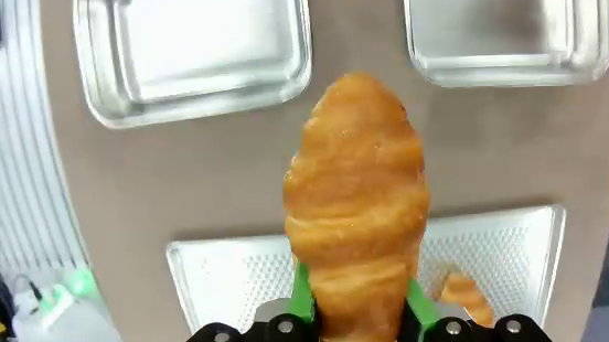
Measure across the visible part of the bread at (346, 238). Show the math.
Physical size: about 4.1 cm
Endpoints: (289, 238), (420, 238)
Apparent size = 420 - 289 = 131 px
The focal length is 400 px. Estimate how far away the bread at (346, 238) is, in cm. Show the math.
Distance = focal length * physical size / apparent size = 400 * 4.1 / 131 = 12.5 cm
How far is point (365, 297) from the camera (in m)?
0.115
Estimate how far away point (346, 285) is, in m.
0.115
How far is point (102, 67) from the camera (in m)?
0.281
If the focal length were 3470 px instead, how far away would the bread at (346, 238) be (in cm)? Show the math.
Distance = focal length * physical size / apparent size = 3470 * 4.1 / 131 = 108.6 cm
